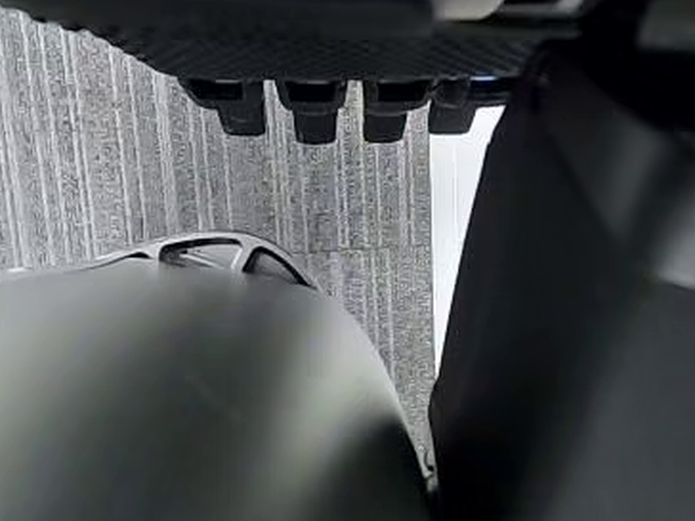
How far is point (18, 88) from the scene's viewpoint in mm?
545

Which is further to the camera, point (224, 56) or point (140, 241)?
point (140, 241)

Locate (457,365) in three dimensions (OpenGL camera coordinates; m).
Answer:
(0.013, -0.013, -0.070)

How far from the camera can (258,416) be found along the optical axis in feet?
0.252

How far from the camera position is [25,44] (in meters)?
0.540

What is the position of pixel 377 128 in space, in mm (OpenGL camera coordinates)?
(7, 30, -128)

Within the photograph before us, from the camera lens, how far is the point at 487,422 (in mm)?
62

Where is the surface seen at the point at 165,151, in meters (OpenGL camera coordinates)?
(-0.182, 0.110, -0.567)

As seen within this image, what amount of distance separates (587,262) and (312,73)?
0.049 metres

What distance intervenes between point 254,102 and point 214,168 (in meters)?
0.464

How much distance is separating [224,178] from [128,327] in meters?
0.500

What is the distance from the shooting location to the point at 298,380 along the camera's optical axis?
0.286 feet

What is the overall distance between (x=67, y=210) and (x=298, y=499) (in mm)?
576

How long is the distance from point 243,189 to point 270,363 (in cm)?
50.8

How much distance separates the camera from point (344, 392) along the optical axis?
0.294 feet

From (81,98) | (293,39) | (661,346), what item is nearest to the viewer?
(661,346)

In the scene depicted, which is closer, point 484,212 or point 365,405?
point 484,212

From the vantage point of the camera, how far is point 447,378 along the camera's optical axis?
0.073 metres

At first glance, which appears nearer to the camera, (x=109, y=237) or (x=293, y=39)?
(x=293, y=39)

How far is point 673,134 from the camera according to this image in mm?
43

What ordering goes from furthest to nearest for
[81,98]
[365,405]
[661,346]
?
[81,98] > [365,405] > [661,346]

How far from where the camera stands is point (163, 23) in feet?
0.216
